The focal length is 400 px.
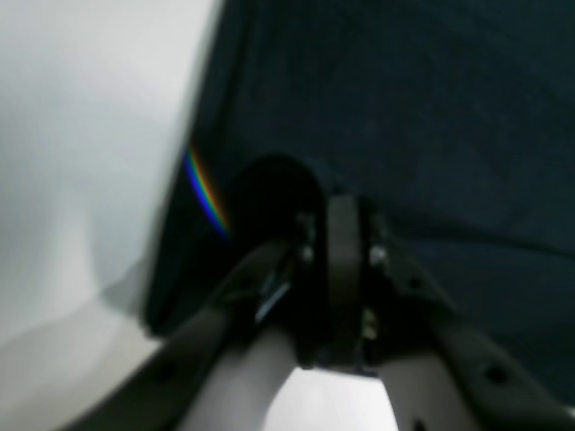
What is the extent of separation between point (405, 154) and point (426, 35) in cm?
6.5

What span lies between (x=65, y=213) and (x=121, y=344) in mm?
55

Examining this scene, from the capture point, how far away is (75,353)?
0.525ft

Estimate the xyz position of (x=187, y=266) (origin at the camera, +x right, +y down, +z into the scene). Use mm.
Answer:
(-39, 21, 166)

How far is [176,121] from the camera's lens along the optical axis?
0.580 ft

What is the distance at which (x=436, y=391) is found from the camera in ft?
0.210

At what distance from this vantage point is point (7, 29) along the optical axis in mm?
164

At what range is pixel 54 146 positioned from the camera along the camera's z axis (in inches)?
6.46

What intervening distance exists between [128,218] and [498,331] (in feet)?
0.601

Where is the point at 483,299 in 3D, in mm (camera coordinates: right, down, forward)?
(101, 43, 196)

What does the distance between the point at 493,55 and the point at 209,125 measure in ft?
0.521

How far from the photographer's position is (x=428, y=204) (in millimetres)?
196

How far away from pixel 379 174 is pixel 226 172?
72 millimetres

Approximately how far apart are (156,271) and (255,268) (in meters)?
0.090

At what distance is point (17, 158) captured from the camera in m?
0.161

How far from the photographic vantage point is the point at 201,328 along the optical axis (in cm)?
7.4

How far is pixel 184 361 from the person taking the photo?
0.066 metres

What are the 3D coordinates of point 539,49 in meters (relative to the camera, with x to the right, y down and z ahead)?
(0.147, -0.097, 0.222)
